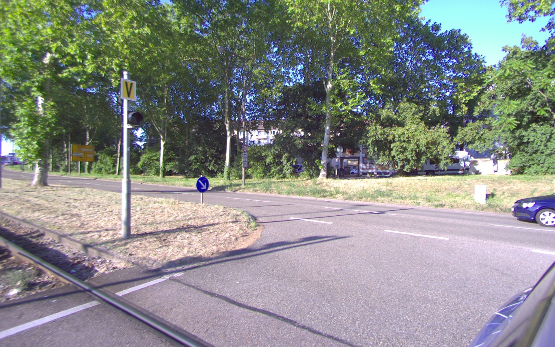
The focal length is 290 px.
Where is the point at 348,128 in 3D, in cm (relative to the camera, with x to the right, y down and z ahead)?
(722, -387, 2781)

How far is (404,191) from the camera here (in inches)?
669

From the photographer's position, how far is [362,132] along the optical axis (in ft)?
81.3

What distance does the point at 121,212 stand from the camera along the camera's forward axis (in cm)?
905

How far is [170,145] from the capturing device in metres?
43.5

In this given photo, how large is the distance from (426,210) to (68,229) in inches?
497

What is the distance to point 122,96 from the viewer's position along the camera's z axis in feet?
18.9

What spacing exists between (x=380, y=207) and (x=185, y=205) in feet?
27.4

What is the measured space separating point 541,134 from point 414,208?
14.7m

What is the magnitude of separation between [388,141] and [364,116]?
178 inches

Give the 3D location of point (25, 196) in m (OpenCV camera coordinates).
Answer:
(-10.10, 1.04, 11.66)

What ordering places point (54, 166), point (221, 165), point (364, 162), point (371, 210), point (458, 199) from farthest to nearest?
point (54, 166)
point (364, 162)
point (221, 165)
point (458, 199)
point (371, 210)

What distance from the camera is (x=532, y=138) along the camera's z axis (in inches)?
793

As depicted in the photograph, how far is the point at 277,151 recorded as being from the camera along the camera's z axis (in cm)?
3162

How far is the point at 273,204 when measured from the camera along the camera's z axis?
42.2 feet

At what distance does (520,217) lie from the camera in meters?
11.0

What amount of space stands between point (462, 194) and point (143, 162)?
42.7 metres

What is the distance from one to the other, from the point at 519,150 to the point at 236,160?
28276 millimetres

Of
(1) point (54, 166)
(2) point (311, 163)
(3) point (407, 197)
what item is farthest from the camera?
(1) point (54, 166)

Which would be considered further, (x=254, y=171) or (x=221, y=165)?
(x=221, y=165)

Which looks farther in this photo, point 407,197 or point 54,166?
point 54,166

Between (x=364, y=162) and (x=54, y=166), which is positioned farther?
(x=54, y=166)

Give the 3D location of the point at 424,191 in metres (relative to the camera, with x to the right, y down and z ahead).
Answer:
(8.74, 1.18, 16.62)
